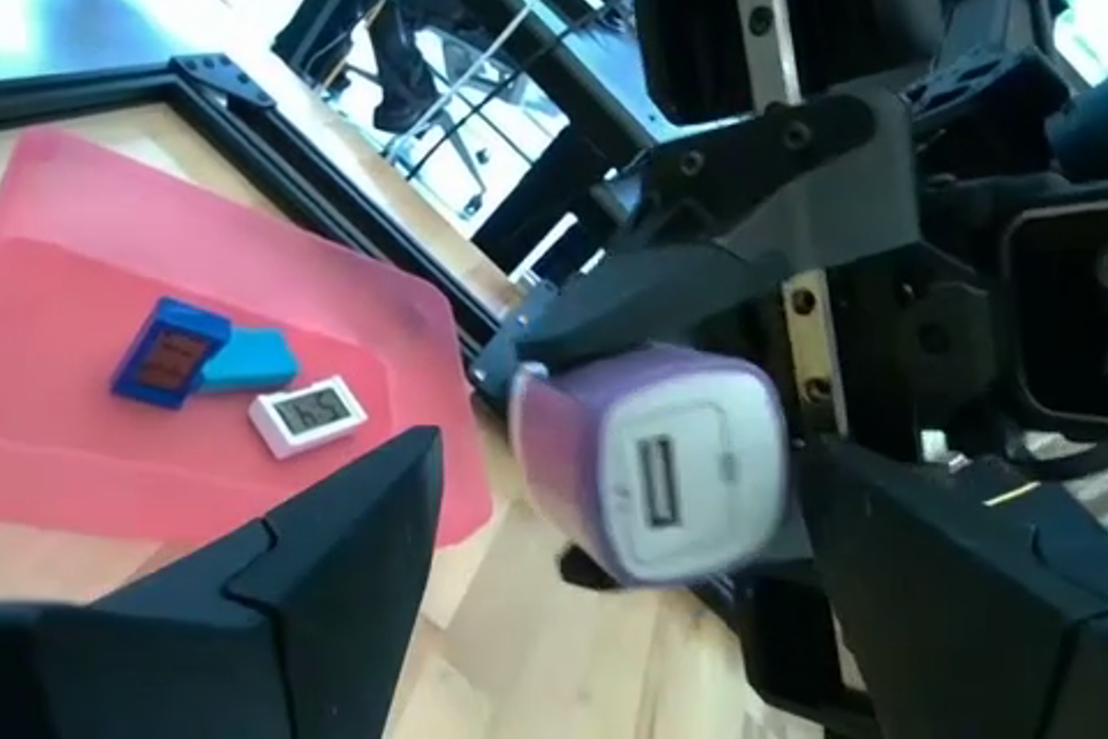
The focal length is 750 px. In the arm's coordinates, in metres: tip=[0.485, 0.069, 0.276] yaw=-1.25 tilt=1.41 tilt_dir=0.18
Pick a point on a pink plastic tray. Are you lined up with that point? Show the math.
Pink plastic tray: at (42, 451)
Where the gripper would land if it went straight down: (618, 461)
Error right in the image ≈ -0.077 m
Error up in the image ≈ 0.120 m
Image right, in the arm's axes = (cos(yaw), sin(yaw)) = (cos(-1.25), sin(-1.25)) = (0.315, -0.949)
Image up, in the arm's axes = (-sin(yaw), cos(yaw)) = (0.949, 0.315)
Move = error right × image right + error up × image up = -0.077 × (0.315, -0.949) + 0.120 × (0.949, 0.315) = (0.090, 0.111) m
Target = tip + move = (0.485, 0.069) + (0.090, 0.111) = (0.575, 0.180) m
Length of the move = √(0.090² + 0.111²) = 0.143 m
Lined up (within 0.02 m)? 0.143 ≥ 0.02, so no
